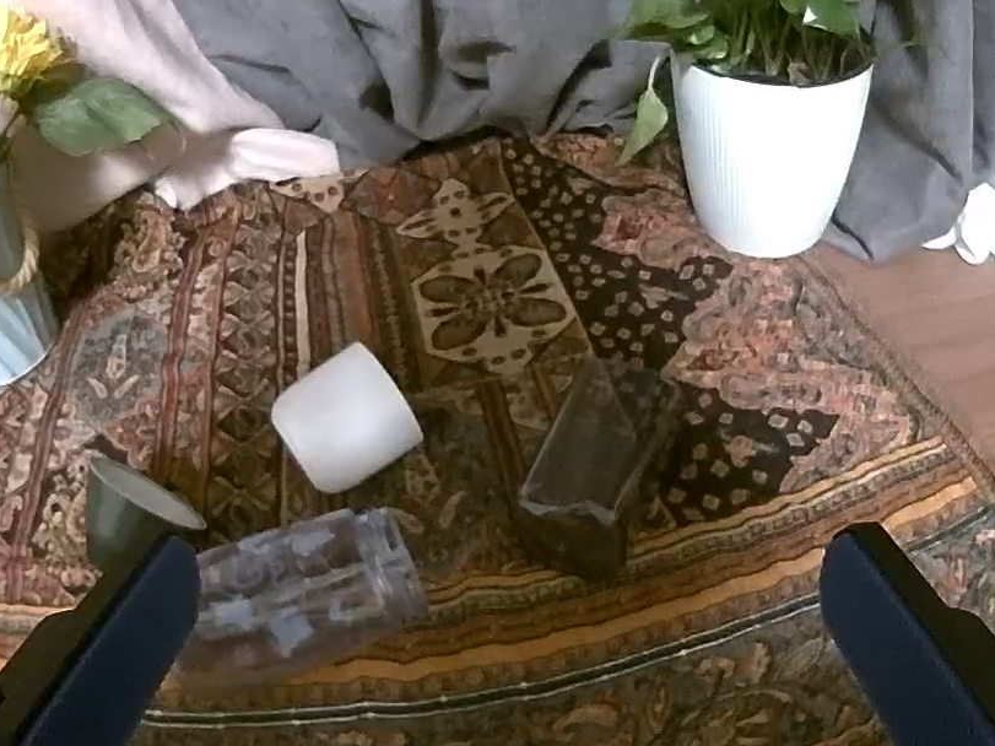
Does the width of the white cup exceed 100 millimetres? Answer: No
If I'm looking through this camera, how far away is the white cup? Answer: 388 millimetres
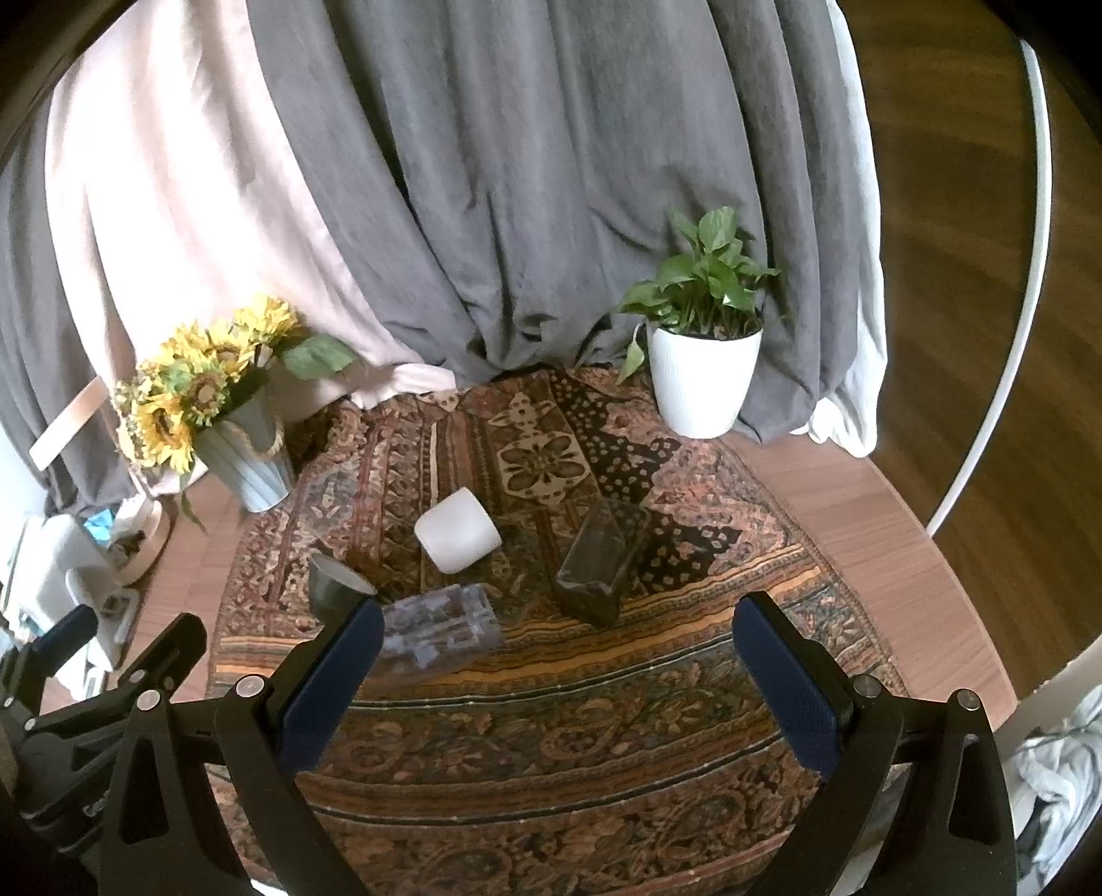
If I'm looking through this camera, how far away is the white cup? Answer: 376 millimetres
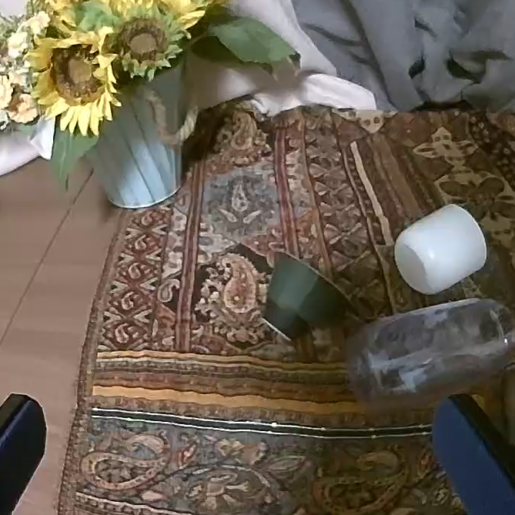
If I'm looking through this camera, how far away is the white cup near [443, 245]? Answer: 377 millimetres
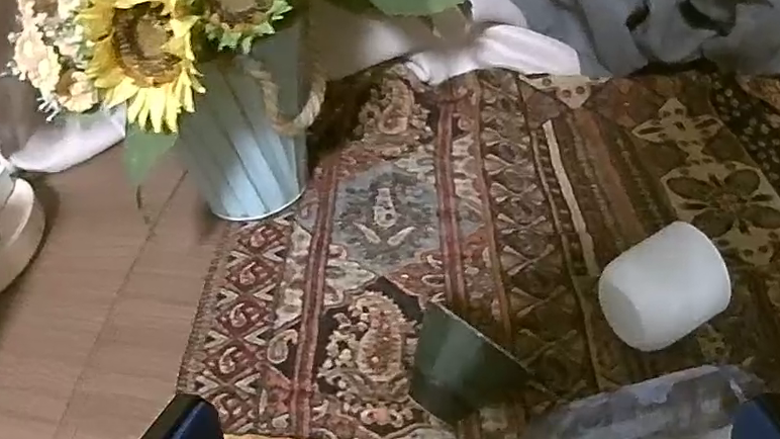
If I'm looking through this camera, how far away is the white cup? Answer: 359 millimetres
